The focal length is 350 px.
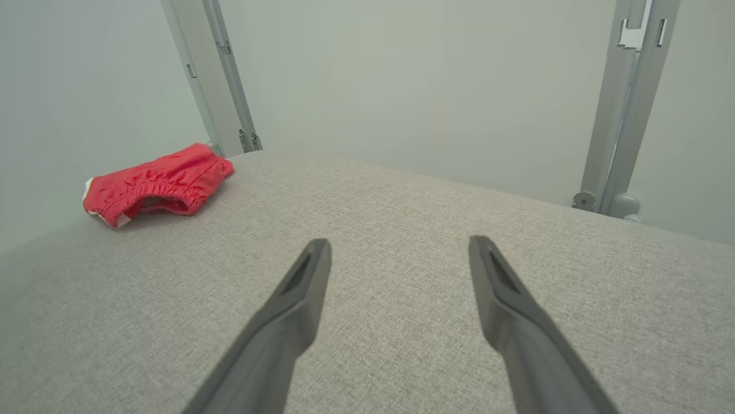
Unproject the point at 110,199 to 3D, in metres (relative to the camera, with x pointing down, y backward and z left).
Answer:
(-0.008, -0.384, 0.275)

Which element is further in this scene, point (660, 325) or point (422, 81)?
point (422, 81)

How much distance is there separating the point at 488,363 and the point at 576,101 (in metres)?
0.518

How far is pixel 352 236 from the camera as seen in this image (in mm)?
303

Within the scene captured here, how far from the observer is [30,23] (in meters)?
0.729

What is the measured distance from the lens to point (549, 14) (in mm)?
518

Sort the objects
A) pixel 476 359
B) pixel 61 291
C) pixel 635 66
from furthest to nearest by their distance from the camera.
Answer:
pixel 635 66, pixel 61 291, pixel 476 359

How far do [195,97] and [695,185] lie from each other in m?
1.151

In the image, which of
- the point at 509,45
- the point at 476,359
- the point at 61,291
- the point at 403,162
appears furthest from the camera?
the point at 403,162

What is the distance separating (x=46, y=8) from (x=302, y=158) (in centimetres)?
70.3

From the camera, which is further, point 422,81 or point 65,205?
point 65,205

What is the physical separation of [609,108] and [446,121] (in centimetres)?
28.4

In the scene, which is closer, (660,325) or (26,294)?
(660,325)

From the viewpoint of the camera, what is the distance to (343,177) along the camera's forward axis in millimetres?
438

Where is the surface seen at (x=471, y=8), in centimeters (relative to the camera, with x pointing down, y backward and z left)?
(-33.4, -58.6, -17.5)

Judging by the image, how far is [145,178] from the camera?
0.382 m

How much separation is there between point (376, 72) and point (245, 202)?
19.27 inches

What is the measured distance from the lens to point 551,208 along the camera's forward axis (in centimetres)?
32.5

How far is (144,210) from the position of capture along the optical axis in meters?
0.397

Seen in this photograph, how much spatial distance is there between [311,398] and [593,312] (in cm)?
17.0

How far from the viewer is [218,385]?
0.207ft

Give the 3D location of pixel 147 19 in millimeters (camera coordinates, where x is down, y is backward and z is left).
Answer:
(-465, -894, 545)

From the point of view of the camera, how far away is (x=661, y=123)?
48.7 cm
